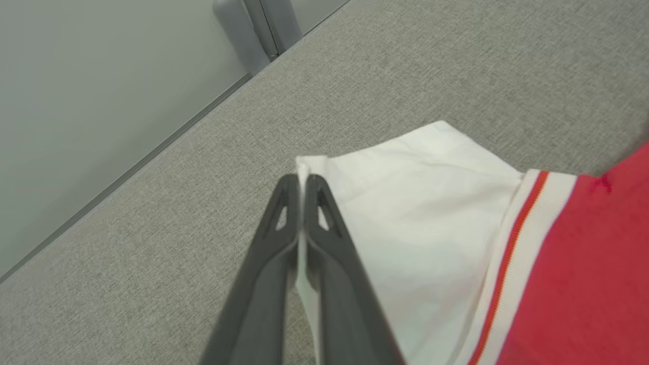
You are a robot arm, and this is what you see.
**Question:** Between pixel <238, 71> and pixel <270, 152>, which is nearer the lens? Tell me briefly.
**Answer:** The nearer one is pixel <270, 152>.

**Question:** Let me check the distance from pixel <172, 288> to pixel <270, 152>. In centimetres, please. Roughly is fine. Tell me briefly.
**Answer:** ~10 cm

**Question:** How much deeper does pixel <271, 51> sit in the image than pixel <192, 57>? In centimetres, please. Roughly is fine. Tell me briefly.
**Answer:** By about 8 cm.

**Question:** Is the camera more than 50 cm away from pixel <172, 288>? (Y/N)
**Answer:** N.

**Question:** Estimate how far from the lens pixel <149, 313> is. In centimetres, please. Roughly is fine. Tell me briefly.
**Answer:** Somewhere near 19 cm.

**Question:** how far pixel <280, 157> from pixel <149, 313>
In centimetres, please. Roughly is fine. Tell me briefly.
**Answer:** Just about 12 cm.

